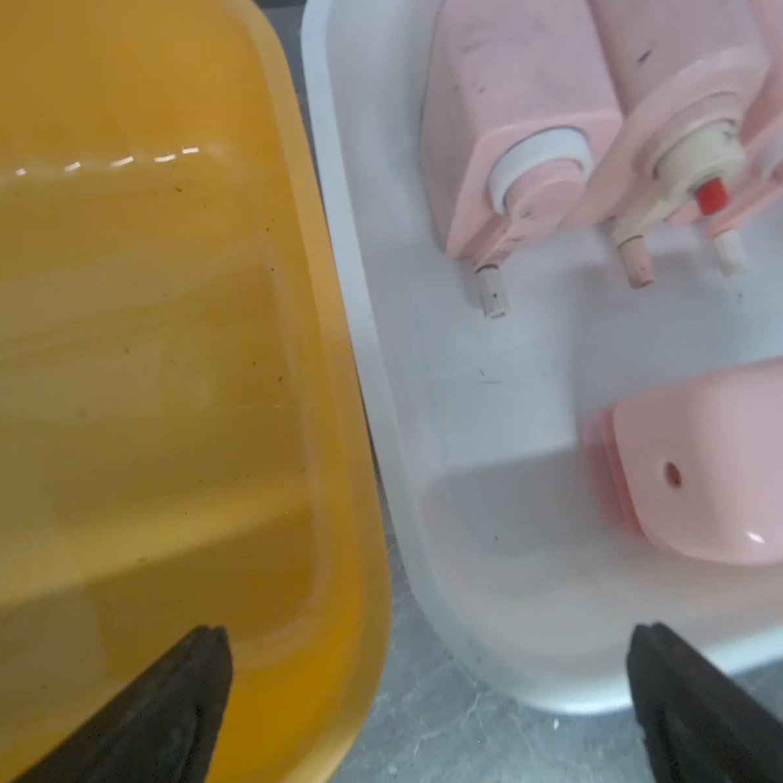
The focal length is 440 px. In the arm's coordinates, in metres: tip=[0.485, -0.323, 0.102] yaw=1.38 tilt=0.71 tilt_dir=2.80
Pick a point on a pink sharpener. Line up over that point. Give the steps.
Pink sharpener: at (758, 458)
Where the gripper would land: (416, 620)
Offset right in the picture ≈ 0.095 m
Offset up in the picture ≈ 0.039 m
Picture right, in the arm's axes = (cos(yaw), sin(yaw)) = (cos(1.38), sin(1.38)) = (0.190, 0.982)
Picture up, in the arm's axes = (-sin(yaw), cos(yaw)) = (-0.982, 0.190)
Move = offset right × picture right + offset up × picture up = 0.095 × (0.190, 0.982) + 0.039 × (-0.982, 0.190) = (-0.020, 0.101) m
New position = tip + move = (0.485, -0.323) + (-0.020, 0.101) = (0.465, -0.222) m
Length of the move = √((-0.020)² + 0.101²) = 0.103 m
Lined up before the move (within 0.02 m)? 0.103 ≥ 0.02, so no
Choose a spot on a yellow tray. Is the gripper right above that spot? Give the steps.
Yellow tray: at (88, 468)
Where the gripper would land: (416, 620)
Offset right in the picture ≈ -0.125 m
Offset up in the picture ≈ 0.041 m
Picture right, in the arm's axes = (cos(yaw), sin(yaw)) = (cos(1.38), sin(1.38)) = (0.190, 0.982)
Picture up, in the arm's axes = (-sin(yaw), cos(yaw)) = (-0.982, 0.190)
Move = offset right × picture right + offset up × picture up = -0.125 × (0.190, 0.982) + 0.041 × (-0.982, 0.190) = (-0.064, -0.115) m
New position = tip + move = (0.485, -0.323) + (-0.064, -0.115) = (0.421, -0.438) m
Length of the move = √((-0.064)² + (-0.115)²) = 0.132 m
Lined up (within 0.02 m)? 0.132 ≥ 0.02, so no
